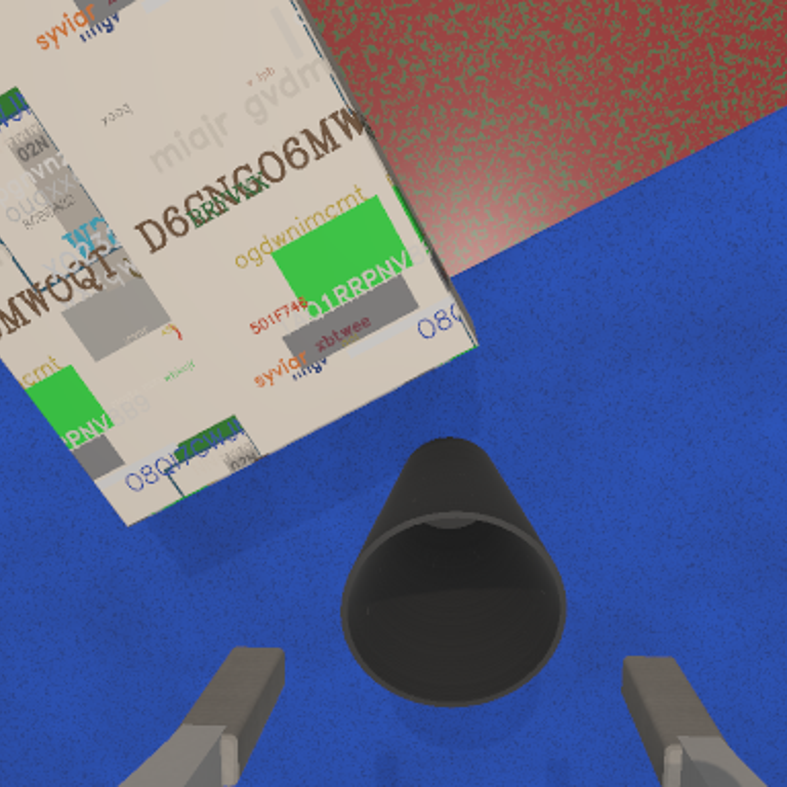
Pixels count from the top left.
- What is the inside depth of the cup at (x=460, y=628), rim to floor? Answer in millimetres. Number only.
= 83
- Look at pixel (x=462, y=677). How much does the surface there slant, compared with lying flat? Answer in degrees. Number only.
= 83
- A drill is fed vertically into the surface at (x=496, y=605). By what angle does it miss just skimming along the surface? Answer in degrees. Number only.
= 8
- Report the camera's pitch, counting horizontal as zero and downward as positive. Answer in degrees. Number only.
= 73
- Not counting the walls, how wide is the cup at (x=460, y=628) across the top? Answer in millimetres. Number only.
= 58
